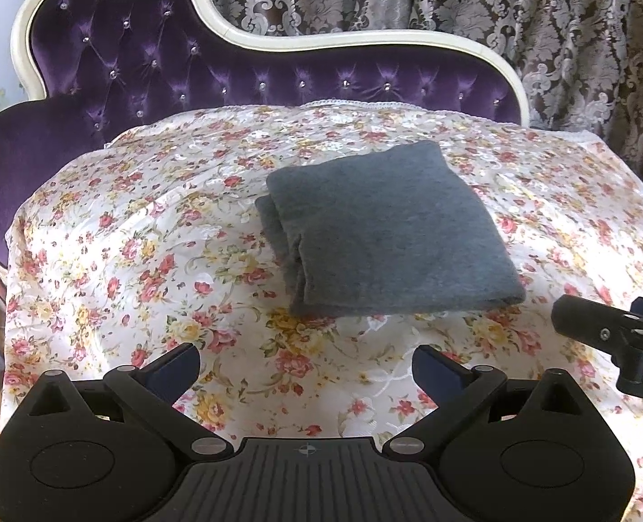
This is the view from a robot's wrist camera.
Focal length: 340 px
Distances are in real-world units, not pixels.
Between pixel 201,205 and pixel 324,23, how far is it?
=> 22.8 in.
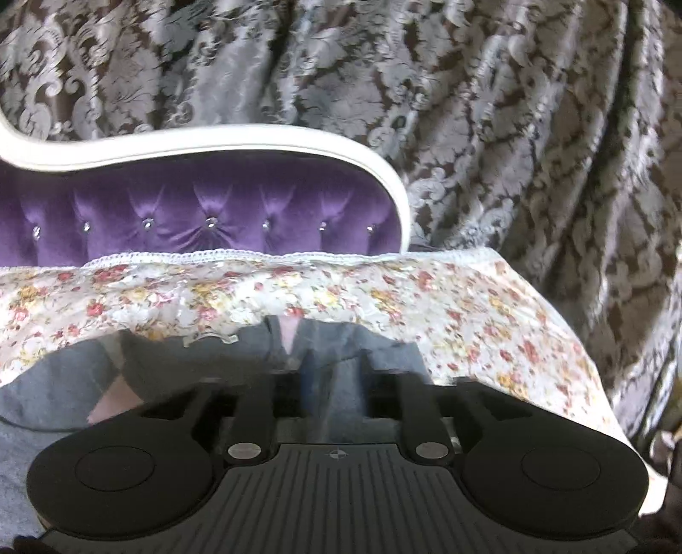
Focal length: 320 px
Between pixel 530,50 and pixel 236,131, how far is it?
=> 24.2 in.
